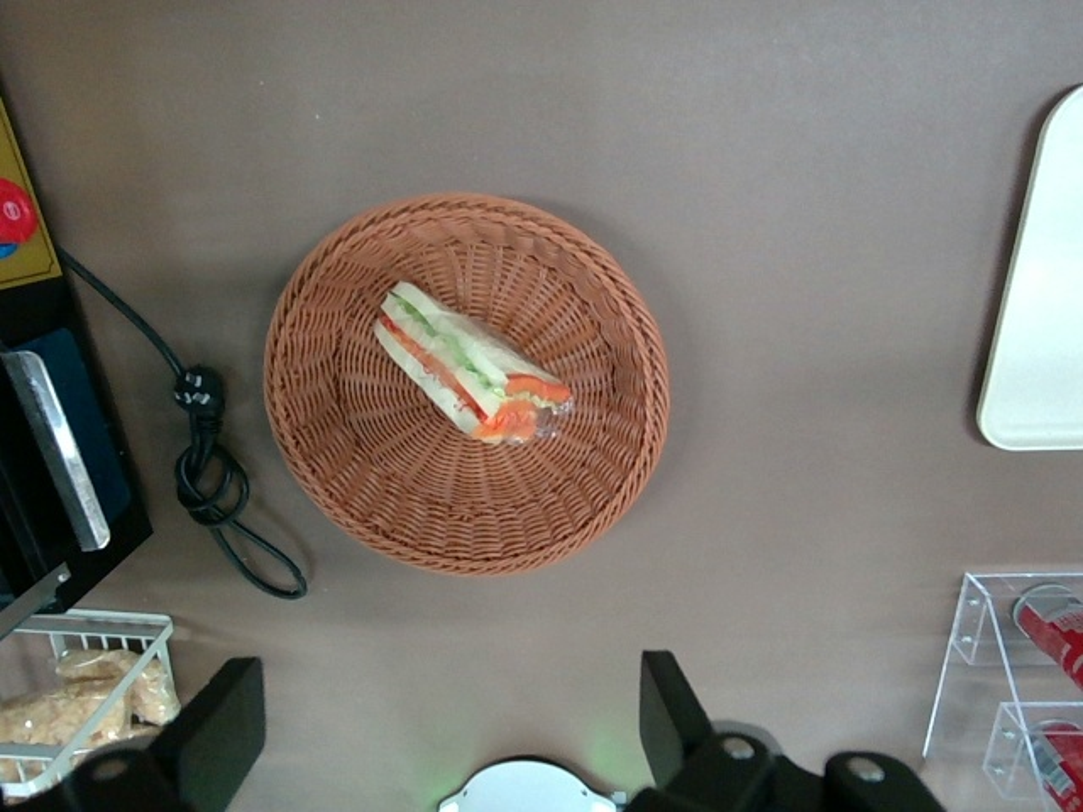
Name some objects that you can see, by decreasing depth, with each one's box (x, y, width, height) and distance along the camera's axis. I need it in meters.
- clear acrylic rack: [921, 572, 162, 240], 0.647 m
- bread in plastic bag: [56, 650, 125, 76], 0.613 m
- bread in plastic bag: [0, 680, 132, 102], 0.570 m
- brown wicker basket: [264, 195, 406, 380], 0.533 m
- white plastic basket: [0, 609, 173, 189], 0.508 m
- white plastic tray: [978, 88, 105, 362], 0.508 m
- wrapped sandwich: [374, 283, 198, 160], 0.396 m

